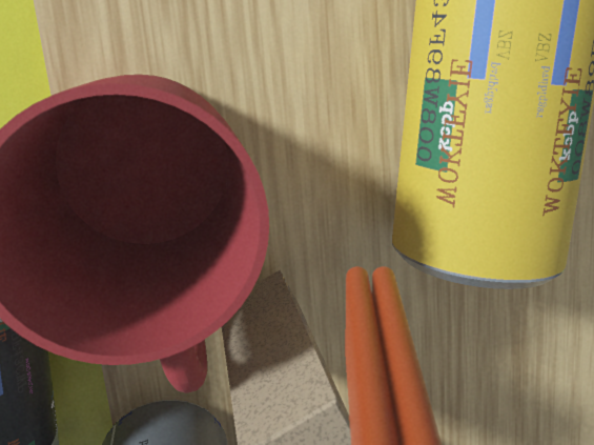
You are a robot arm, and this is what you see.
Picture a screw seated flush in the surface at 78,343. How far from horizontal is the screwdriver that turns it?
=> about 0°
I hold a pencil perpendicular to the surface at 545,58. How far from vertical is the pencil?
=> about 8°
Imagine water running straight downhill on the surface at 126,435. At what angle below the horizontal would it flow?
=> about 90°
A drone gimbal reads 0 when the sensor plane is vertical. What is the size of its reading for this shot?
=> about 70°
